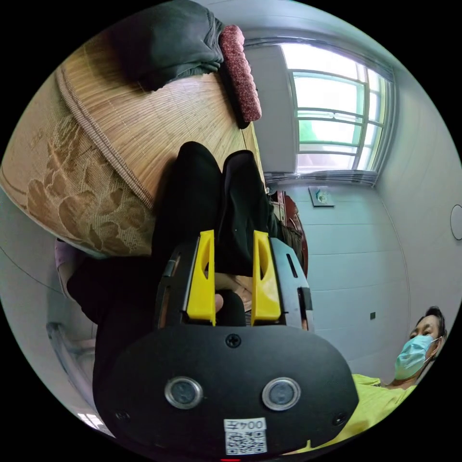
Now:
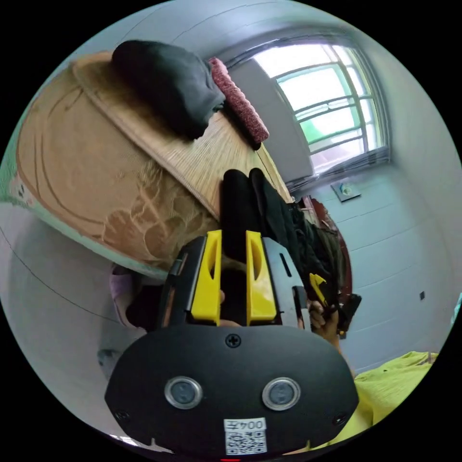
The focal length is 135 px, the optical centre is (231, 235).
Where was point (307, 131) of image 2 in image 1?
[303, 130]
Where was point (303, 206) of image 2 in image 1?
[275, 200]
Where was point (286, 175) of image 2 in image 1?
[267, 165]
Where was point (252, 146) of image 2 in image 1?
[238, 123]
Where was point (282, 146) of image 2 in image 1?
[273, 135]
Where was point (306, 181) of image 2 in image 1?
[286, 177]
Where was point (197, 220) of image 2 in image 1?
[114, 198]
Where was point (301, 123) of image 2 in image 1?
[300, 121]
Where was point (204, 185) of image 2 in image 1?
[137, 149]
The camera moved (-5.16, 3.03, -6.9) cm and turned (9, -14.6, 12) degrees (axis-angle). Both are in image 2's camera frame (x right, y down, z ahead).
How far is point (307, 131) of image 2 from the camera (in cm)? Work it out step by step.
Match in image 1: (303, 130)
Lens distortion: too large to triangulate
Estimated depth ≈ 200.6 cm
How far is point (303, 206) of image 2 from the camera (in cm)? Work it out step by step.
Match in image 1: (275, 200)
Lens distortion: too large to triangulate
Estimated depth ≈ 250.6 cm
